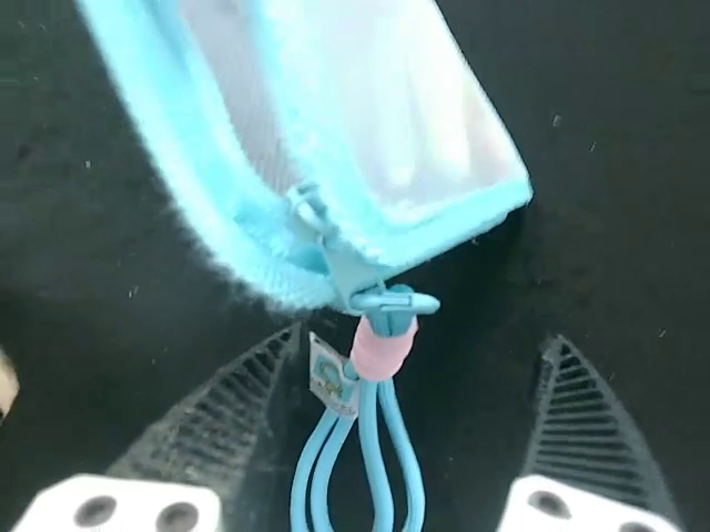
Operator: Determine the distance from the spot at pixel (637, 84) to the spot at pixel (56, 328). In cm, please. A rough figure will do.
Robot: 31 centimeters.
Operator: Determine the distance from the spot at pixel (629, 500) to the spot at pixel (148, 369). In cm, please. A rough figure will do.
Robot: 17 centimeters.
Operator: Determine the distance from the spot at pixel (668, 244) to the spot at pixel (143, 163). In cm, please. A rough figure will do.
Robot: 25 centimeters.
Operator: The spot at pixel (148, 369) and the spot at pixel (143, 163): which of them is farther from the lens?
Robot: The spot at pixel (143, 163).
